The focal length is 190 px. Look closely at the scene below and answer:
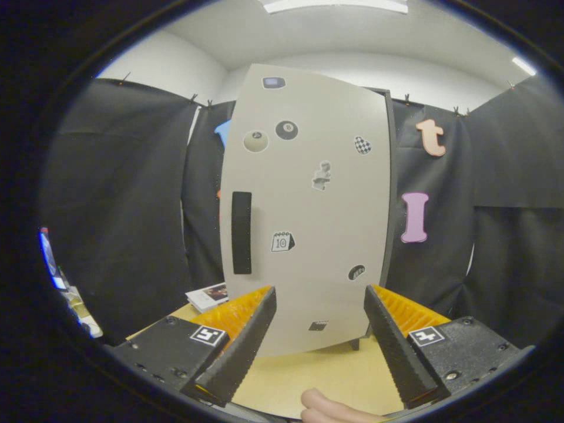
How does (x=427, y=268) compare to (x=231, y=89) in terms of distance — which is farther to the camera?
(x=231, y=89)

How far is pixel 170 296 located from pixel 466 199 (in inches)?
75.94

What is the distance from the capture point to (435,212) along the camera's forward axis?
78.0 cm

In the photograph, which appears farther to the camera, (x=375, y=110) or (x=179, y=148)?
(x=179, y=148)

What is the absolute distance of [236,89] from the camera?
1360 mm

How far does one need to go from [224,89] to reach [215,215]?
4.737 feet

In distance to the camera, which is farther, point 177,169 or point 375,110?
point 177,169

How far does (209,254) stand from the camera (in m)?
1.072

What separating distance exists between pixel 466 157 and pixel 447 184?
10.54 inches

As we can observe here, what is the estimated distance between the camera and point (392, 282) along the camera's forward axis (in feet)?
2.901

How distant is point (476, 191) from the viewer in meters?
0.618

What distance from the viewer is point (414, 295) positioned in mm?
824

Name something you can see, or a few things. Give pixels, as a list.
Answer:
- worktop (311, 376)
- shoe cabinet (311, 205)
- dark handle (241, 232)

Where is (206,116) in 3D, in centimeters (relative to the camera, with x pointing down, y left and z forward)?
(-77.8, 58.7, 112.1)

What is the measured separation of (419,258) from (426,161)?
0.640 meters

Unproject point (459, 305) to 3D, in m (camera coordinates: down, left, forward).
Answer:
(0.703, -1.063, 0.617)

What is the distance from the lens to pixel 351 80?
967 millimetres

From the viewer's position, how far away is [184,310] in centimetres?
70.6
